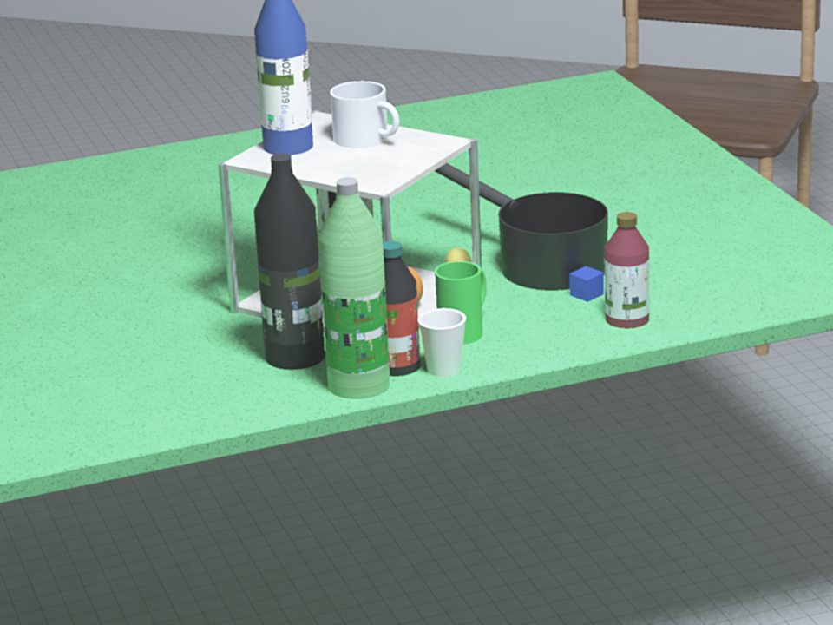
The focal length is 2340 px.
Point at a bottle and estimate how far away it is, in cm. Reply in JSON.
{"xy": [626, 275], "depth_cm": 340.5}
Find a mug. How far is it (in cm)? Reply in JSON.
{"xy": [361, 115], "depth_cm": 346.5}
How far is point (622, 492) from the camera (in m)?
4.288
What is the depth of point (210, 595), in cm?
402.7
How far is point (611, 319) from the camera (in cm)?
344.8
